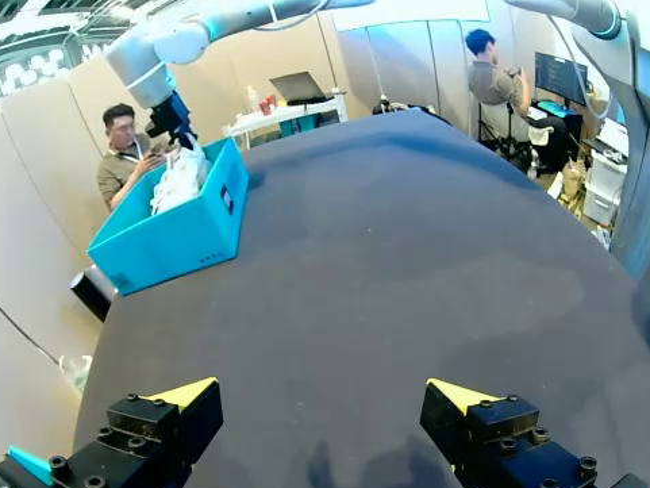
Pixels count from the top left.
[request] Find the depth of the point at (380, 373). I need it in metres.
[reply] Maybe 0.285 m.
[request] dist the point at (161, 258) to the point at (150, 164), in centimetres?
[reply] Estimated: 126.3 cm.
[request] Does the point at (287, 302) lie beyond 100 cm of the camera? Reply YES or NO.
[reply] NO
